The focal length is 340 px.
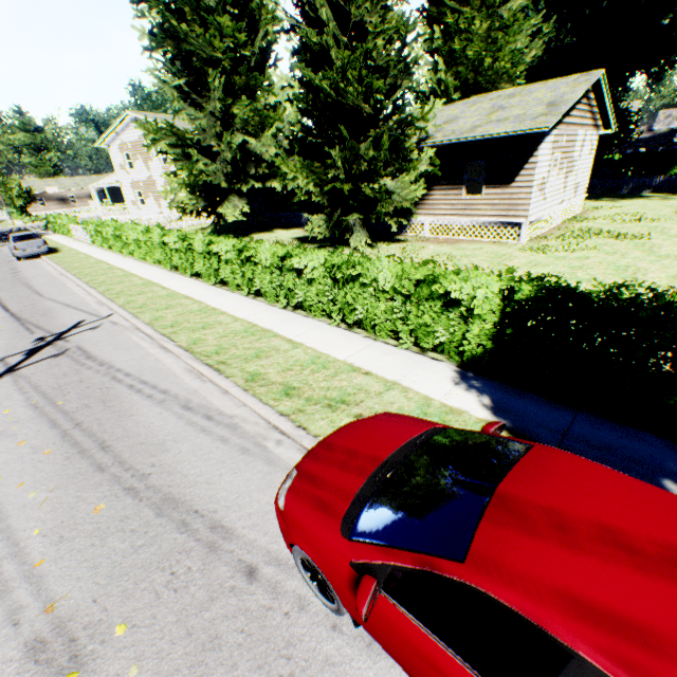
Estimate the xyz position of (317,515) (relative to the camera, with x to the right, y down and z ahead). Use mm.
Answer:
(-179, 1542, 2945)

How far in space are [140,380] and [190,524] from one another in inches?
168

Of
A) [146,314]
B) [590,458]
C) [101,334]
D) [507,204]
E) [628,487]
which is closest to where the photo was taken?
[628,487]

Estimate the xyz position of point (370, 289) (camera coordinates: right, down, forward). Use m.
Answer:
(0.70, -1.07, 7.38)

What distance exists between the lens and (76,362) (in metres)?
8.32

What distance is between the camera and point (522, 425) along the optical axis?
16.4 ft

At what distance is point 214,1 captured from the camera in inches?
714

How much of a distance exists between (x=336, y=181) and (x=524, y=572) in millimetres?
16064

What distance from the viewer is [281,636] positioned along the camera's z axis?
304 cm

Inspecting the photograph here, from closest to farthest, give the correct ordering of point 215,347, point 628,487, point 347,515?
1. point 628,487
2. point 347,515
3. point 215,347

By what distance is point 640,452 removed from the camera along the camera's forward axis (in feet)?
14.4

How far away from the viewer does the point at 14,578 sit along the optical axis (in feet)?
12.1

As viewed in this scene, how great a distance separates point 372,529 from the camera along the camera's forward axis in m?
2.61

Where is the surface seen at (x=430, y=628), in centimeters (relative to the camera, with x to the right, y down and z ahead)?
(57, 182, 212)

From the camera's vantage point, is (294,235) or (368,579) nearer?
(368,579)

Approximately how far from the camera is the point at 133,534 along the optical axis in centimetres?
405

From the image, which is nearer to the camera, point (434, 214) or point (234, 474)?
point (234, 474)

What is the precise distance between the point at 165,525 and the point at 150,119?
37.6 meters

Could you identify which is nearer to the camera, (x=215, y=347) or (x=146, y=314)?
(x=215, y=347)

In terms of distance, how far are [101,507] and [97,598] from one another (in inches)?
49.6

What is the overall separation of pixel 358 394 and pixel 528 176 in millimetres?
13796

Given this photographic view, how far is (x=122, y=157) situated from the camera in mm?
34750

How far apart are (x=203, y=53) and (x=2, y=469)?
22.5 meters
